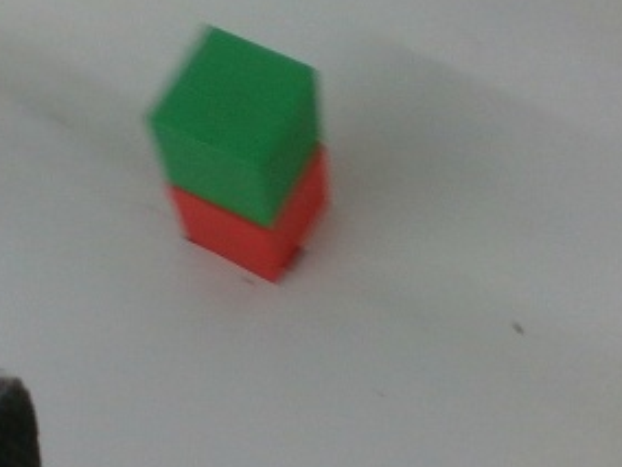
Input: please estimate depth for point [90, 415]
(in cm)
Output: 43.4 centimetres or so.
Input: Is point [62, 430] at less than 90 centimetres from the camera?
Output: yes
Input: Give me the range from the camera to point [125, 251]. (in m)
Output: Close to 0.467 metres.
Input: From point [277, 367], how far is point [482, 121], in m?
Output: About 0.160 metres apart.
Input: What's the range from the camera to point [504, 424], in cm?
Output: Maybe 42.4 centimetres.
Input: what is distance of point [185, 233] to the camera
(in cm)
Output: Depth: 46.9 centimetres.
